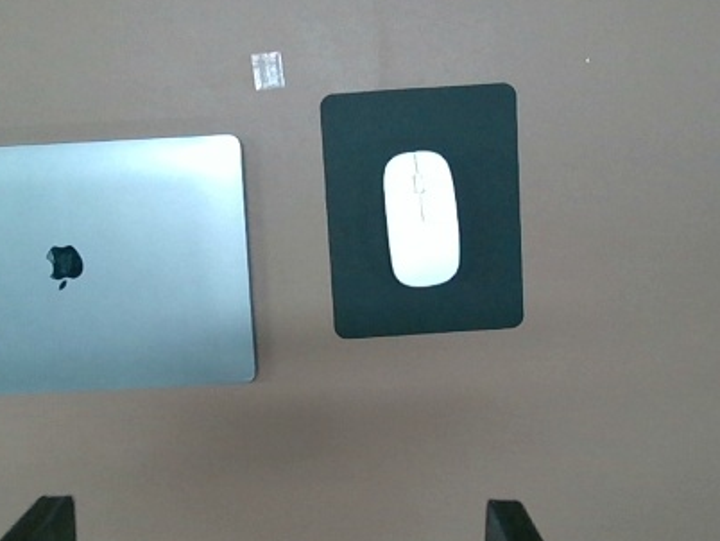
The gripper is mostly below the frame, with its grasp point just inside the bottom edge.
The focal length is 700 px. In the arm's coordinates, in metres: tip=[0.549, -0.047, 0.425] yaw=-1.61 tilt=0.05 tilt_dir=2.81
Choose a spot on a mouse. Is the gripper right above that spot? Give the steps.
Mouse: at (423, 217)
Where the gripper would land: (322, 255)
Gap right in the image ~ 0.085 m
Gap up in the image ~ 0.031 m
Image right, in the arm's axes = (cos(yaw), sin(yaw)) = (cos(-1.61), sin(-1.61)) = (-0.039, -0.999)
Image up, in the arm's axes = (-sin(yaw), cos(yaw)) = (0.999, -0.039)
Move = gap right * image right + gap up * image up = 0.085 * (-0.039, -0.999) + 0.031 * (0.999, -0.039) = (0.028, -0.086) m
Goal = tip + move = (0.549, -0.047) + (0.028, -0.086) = (0.577, -0.133) m
Distance to move = sqrt(0.028**2 + (-0.086)**2) = 0.090 m
Lined up (within 0.02 m)? 0.090 >= 0.02, so no
